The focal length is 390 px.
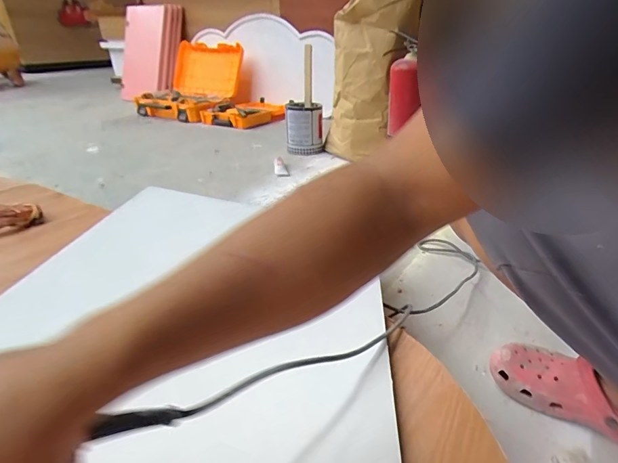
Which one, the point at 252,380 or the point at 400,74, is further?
the point at 400,74

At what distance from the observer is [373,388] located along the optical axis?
43.6 centimetres

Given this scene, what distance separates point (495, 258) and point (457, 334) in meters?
0.281

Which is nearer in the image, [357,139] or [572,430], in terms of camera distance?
[572,430]

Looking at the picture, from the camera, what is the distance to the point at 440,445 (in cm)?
38.6

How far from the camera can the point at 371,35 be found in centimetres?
135.8

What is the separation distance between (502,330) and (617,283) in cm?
37.6

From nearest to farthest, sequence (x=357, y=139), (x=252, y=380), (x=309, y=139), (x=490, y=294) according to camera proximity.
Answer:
(x=252, y=380), (x=490, y=294), (x=357, y=139), (x=309, y=139)

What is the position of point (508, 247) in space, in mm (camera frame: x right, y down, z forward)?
(221, 17, 416)

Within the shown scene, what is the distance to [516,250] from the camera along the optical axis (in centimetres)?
41.0

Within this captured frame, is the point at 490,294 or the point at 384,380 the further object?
the point at 490,294

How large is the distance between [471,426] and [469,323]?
334mm

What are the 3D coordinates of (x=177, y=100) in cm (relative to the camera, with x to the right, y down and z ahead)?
(-84.0, -84.6, 262.3)

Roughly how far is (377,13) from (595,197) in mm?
1195

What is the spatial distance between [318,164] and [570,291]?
1299 mm

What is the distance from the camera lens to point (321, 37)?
253.7 centimetres

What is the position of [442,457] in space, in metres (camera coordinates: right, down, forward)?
(0.131, 0.223, 0.374)

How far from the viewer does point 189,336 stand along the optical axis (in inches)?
8.51

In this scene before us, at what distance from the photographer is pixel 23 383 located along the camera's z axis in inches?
7.53

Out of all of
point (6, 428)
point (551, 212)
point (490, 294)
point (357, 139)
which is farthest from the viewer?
point (357, 139)

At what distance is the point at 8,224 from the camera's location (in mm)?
901

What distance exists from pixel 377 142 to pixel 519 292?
112.5cm

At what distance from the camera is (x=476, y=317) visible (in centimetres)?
72.8
